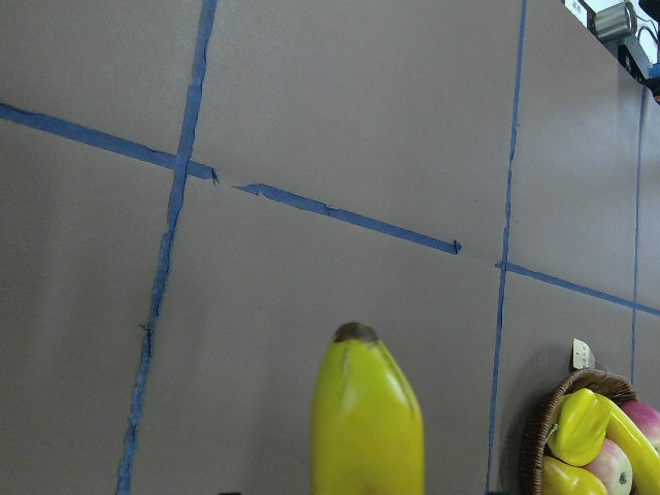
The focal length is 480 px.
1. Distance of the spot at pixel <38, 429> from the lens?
approx. 26.8 centimeters
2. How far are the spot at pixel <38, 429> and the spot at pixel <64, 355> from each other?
approx. 4.2 centimeters
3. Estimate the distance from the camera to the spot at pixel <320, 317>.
approx. 39.3 centimeters
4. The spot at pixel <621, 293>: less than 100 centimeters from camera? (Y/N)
Y
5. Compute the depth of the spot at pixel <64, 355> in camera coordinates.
approx. 27.7 centimeters
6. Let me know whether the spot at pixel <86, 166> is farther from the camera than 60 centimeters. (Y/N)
N
